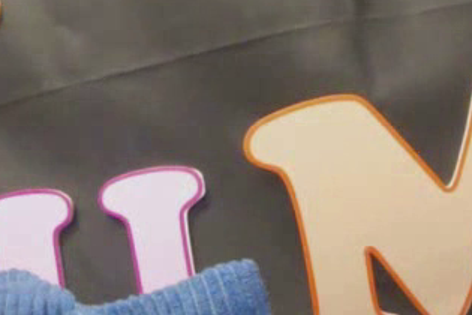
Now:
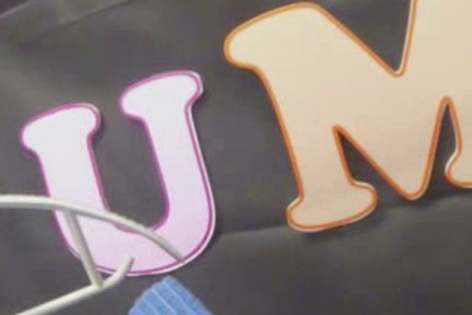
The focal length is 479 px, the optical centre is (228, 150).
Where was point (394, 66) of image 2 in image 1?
[445, 179]
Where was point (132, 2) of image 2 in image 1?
[133, 73]
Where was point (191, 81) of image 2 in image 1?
[191, 180]
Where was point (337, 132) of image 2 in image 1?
[369, 254]
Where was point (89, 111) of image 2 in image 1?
[60, 200]
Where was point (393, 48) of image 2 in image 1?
[446, 157]
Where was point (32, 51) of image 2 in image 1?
[4, 118]
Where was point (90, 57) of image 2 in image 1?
[73, 136]
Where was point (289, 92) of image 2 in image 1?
[317, 202]
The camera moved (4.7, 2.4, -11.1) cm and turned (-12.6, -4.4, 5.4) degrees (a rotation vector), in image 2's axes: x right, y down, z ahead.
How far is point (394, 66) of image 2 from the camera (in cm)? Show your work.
In image 1: (445, 179)
Lens distortion: too large to triangulate
Depth by eye ≈ 50.5 cm
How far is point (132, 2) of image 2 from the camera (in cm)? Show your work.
In image 1: (133, 73)
Lens distortion: too large to triangulate
Depth by eye ≈ 59.4 cm
